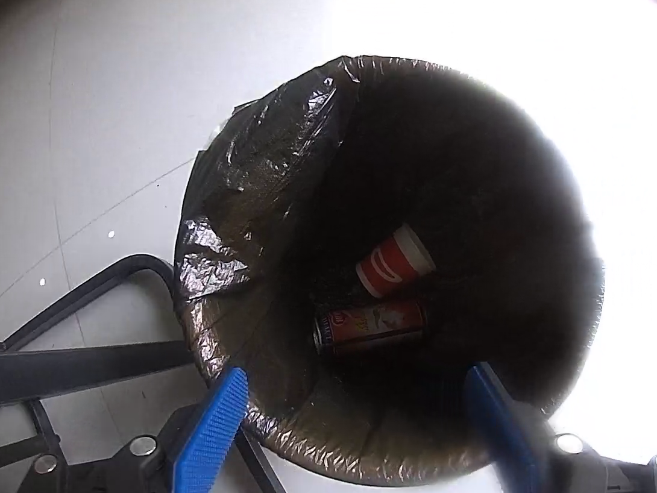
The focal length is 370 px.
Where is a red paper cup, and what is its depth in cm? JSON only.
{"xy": [399, 260], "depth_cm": 42.7}
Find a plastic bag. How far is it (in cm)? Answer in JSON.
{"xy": [359, 148], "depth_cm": 27.4}
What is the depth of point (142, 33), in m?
0.555
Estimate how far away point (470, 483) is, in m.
0.461
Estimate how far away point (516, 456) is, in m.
0.073
